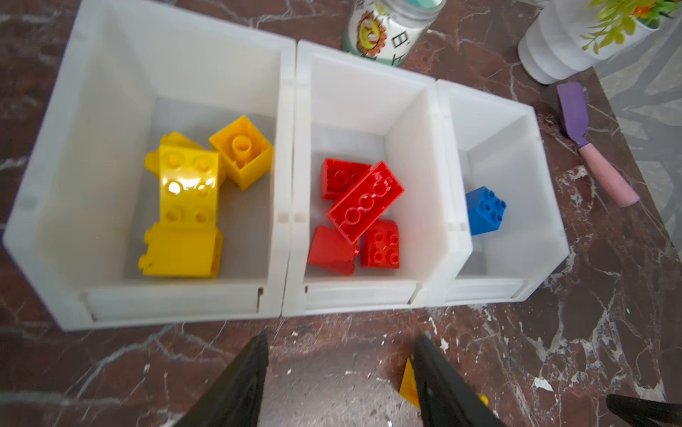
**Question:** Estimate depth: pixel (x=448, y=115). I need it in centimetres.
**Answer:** It's about 20.4 cm away.

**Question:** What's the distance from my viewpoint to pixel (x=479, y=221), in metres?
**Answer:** The camera is 0.246 m from pixel (x=479, y=221).

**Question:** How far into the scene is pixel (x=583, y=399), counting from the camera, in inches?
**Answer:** Maybe 10.8 in.

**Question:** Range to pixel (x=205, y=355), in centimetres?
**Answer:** Roughly 17.6 cm from the viewpoint.

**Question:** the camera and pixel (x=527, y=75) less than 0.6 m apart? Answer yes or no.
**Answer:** Yes

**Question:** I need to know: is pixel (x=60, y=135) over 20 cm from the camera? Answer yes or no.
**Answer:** No

